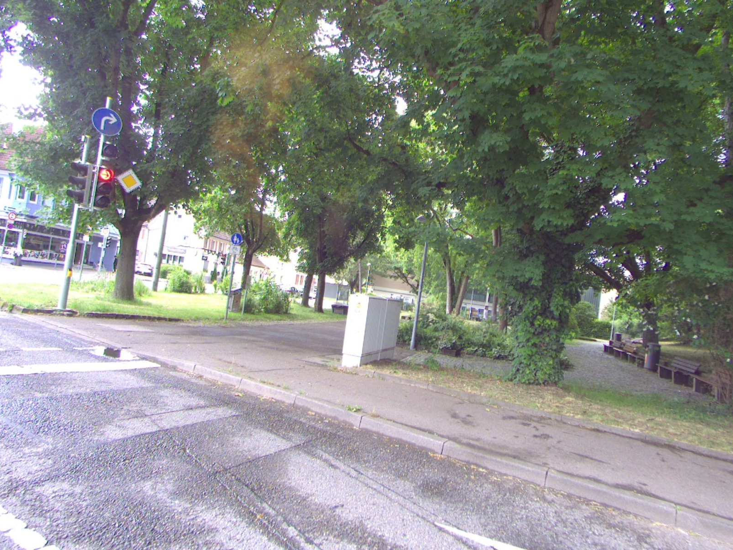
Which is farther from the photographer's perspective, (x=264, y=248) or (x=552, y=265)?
(x=264, y=248)

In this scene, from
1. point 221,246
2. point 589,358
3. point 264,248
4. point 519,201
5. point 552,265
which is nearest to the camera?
point 519,201

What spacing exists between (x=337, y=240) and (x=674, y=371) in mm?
17704

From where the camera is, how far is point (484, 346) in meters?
15.3

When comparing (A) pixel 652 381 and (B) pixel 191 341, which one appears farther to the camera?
(A) pixel 652 381

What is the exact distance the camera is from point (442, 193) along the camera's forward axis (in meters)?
10.0

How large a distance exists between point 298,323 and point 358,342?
11005mm

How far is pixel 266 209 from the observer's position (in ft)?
105

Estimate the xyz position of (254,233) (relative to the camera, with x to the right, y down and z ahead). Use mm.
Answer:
(-7605, -2731, 31270)

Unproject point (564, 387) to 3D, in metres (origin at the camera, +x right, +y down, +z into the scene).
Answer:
(3.79, 2.06, 8.41)

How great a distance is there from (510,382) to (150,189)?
458 inches

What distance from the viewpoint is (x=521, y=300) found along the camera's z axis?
343 inches

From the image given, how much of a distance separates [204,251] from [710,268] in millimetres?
60188

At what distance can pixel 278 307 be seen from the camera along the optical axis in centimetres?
2213

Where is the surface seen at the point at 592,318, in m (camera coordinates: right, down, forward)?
(21.32, 3.92, 41.56)

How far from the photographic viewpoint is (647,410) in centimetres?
775

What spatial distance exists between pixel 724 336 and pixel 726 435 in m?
2.02

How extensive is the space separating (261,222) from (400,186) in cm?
2257

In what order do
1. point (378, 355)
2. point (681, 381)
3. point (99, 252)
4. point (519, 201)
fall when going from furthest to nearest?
point (99, 252), point (681, 381), point (378, 355), point (519, 201)

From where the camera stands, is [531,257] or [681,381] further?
[681,381]

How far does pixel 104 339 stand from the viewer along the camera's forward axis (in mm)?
8457

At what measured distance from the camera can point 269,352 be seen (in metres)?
9.62

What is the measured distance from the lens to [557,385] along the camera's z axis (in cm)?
824
